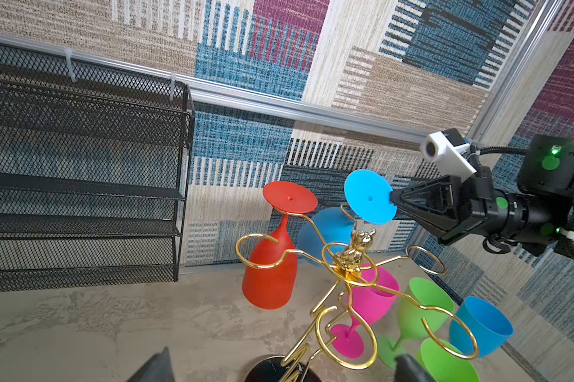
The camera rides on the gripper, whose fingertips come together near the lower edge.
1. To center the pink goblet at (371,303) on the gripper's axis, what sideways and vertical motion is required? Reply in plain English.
The gripper should go 16 centimeters to the right and 27 centimeters down.
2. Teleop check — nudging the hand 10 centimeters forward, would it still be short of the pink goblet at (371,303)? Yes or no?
Yes
